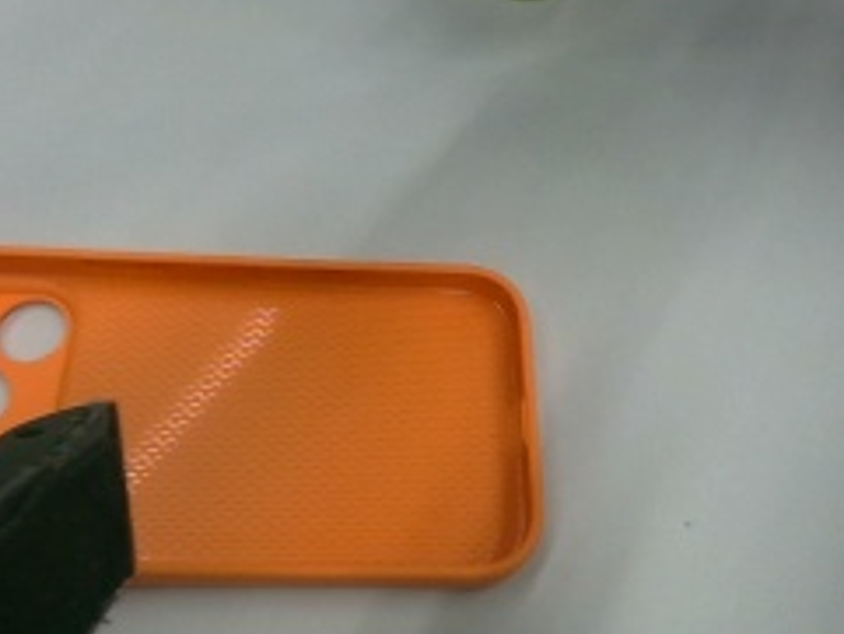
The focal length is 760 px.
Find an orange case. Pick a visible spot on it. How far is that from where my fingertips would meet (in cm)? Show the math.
Where the fingertips would meet: at (492, 425), depth ≈ 11.2 cm
Orange case: at (316, 383), depth ≈ 17.5 cm
Ahead = object depth - fingertip depth = 17.5 - 11.2 = 6.3 cm
Right of the fingertips ≈ -3.5 cm
Down from the fingertips ≈ -0.6 cm
Total distance = √(ahead² + right² + down²) = √(6.3² + (-3.5)² + (-0.6)²) = 7.2 cm
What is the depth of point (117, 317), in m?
0.179
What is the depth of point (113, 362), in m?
0.175
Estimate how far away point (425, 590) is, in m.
0.158
